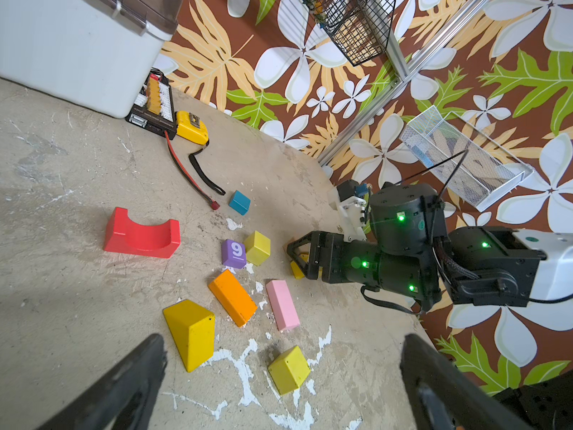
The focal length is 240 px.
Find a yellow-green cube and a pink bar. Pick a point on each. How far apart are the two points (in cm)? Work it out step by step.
Yellow-green cube: pixel (290, 369), depth ≈ 25.3 cm
Pink bar: pixel (278, 291), depth ≈ 33.2 cm
Difference in the image plane ≈ 5.4 cm
Depth difference = 33.2 - 25.3 = 7.9 cm
Total distance = √(difference in the image plane² + depth difference²) = √(5.4² + 7.9²) = 9.6 cm
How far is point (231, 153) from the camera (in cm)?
49.9
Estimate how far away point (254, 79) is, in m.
0.606
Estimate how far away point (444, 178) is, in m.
0.669
